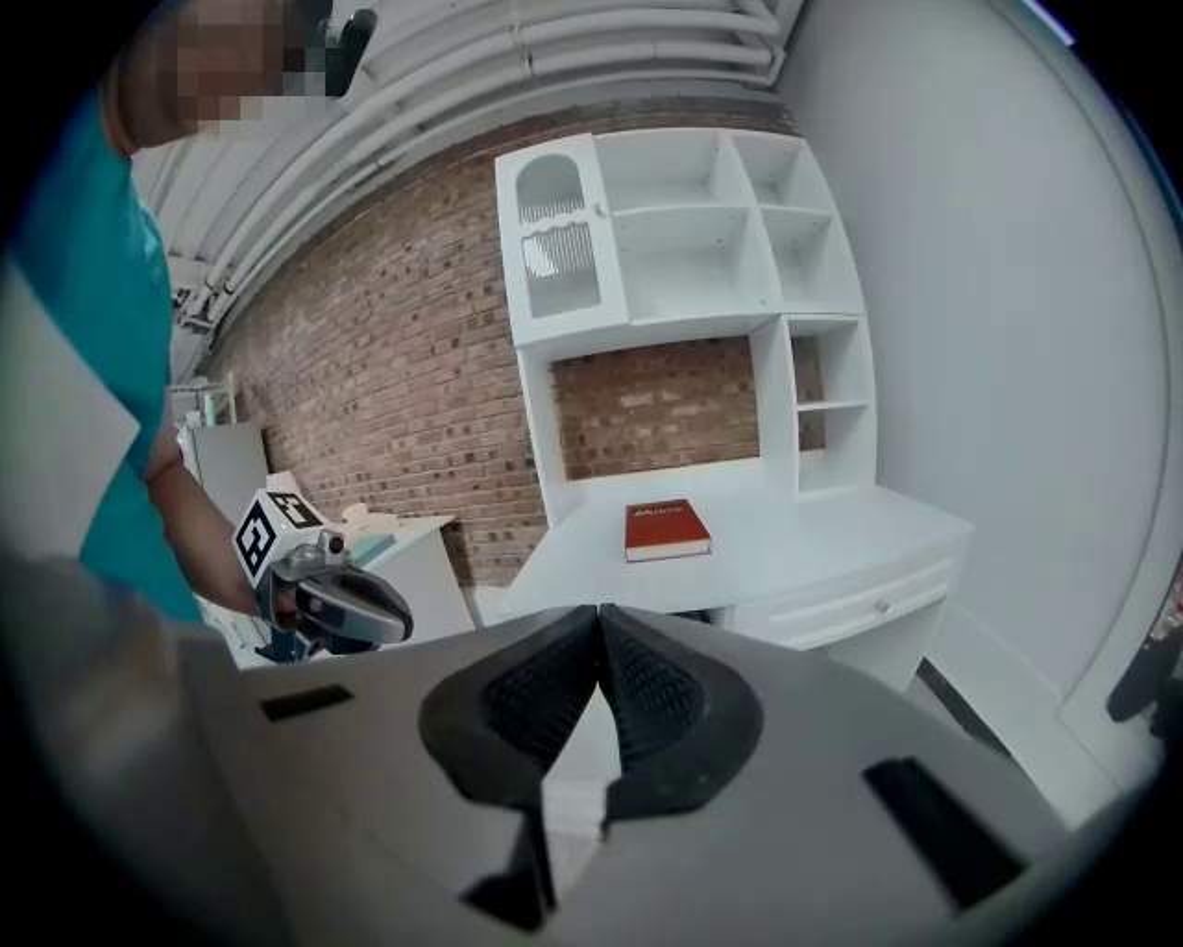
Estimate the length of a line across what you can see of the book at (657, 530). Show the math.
Actual size ≈ 17.8 cm
Edge pixels: (624, 534), (705, 525)
Size in pixels = √((705 - 624)² + (534 - 525)²) = 81 px
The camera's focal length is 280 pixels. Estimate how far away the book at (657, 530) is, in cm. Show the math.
Depth = focal length × actual size / size in pixels = 280 × 17.8 / 81 = 61.5 cm
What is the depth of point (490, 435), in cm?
107.0
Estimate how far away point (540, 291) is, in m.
0.634
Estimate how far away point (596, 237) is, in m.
0.586
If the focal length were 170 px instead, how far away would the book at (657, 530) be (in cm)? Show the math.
Depth = focal length × actual size / size in pixels = 170 × 17.8 / 81 = 37.4 cm
